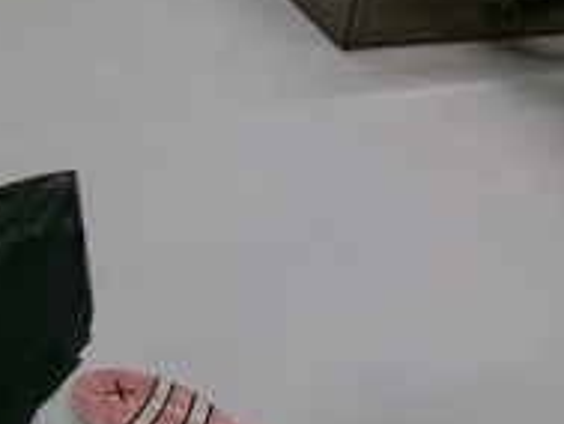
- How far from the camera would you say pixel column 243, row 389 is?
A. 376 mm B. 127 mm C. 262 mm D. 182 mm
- D
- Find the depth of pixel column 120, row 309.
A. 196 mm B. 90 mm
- A
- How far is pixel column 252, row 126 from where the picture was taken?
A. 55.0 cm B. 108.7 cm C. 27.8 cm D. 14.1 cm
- C
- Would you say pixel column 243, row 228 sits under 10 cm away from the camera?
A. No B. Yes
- A
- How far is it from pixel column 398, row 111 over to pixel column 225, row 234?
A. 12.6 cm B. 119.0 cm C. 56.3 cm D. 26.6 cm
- A
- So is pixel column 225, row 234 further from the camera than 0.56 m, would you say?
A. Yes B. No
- B
